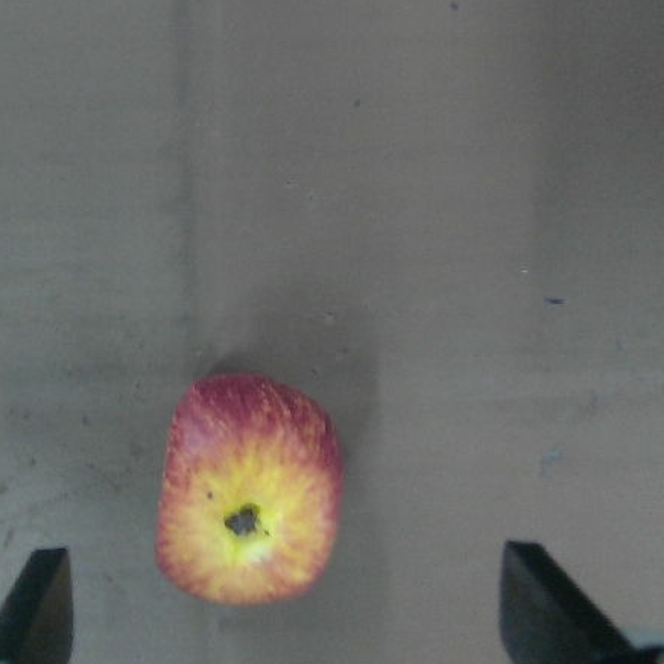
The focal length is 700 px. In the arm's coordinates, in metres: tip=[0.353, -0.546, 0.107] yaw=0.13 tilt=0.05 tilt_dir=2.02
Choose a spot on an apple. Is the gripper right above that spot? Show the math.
Apple: pixel (251, 479)
Going straight down, the gripper lands at: (274, 504)
Offset right in the picture ≈ -0.007 m
Offset up in the picture ≈ 0.008 m
Picture right, in the arm's axes = (cos(yaw), sin(yaw)) = (cos(0.13), sin(0.13)) = (0.992, 0.130)
Picture up, in the arm's axes = (-sin(yaw), cos(yaw)) = (-0.130, 0.992)
Move = offset right × picture right + offset up × picture up = -0.007 × (0.992, 0.130) + 0.008 × (-0.130, 0.992) = (-0.008, 0.007) m
Goal = tip + move = (0.353, -0.546) + (-0.008, 0.007) = (0.345, -0.539) m
Distance to move = √((-0.008)² + 0.007²) = 0.011 m
Lined up (within 0.02 m)? 0.011 < 0.02, so yes
